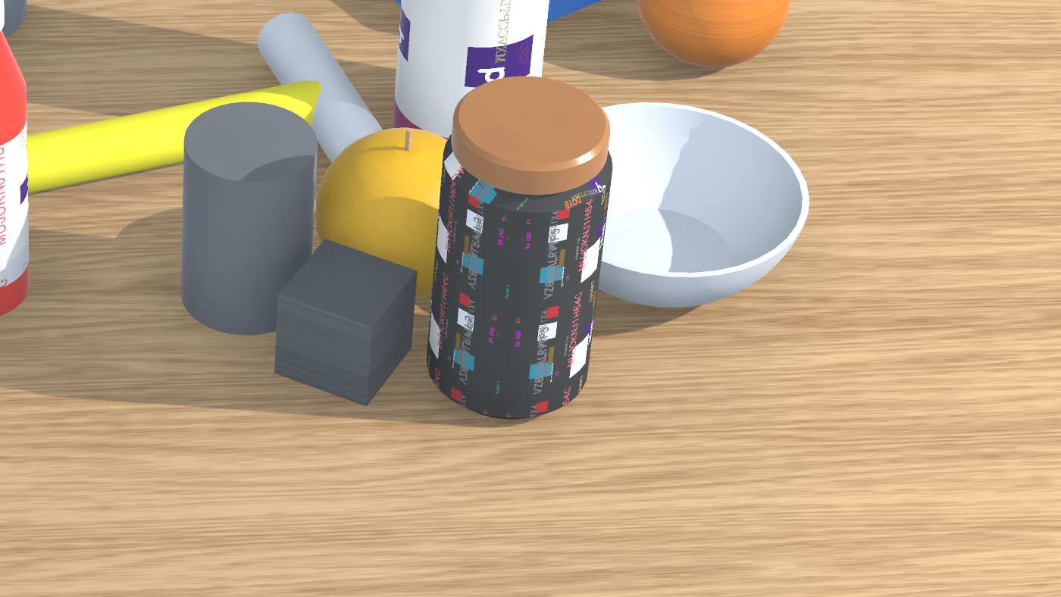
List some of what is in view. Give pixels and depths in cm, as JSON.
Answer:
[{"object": "jar", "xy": [519, 247], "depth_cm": 132.4}, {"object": "bowl", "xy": [694, 205], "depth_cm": 149.7}]

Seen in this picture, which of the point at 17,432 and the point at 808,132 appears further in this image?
the point at 808,132

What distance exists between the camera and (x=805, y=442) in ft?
4.570

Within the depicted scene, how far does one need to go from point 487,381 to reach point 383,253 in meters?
0.075

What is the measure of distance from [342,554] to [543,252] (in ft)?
0.465

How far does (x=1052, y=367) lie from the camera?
144.3cm

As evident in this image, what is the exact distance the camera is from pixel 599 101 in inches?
61.63

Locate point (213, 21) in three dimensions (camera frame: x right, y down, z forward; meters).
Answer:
(-0.149, -0.130, 1.589)

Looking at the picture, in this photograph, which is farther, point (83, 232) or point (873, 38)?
point (873, 38)

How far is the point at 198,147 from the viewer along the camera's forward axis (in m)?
1.380

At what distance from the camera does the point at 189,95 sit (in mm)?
1543

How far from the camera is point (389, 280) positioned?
4.544ft

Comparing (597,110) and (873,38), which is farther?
(873,38)

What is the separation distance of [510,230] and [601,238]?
0.154 ft

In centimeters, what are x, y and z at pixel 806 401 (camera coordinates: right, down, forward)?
(11.5, 4.3, 141.3)

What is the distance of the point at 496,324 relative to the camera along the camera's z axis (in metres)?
1.350

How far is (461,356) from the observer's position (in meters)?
1.369

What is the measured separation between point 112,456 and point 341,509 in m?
0.095
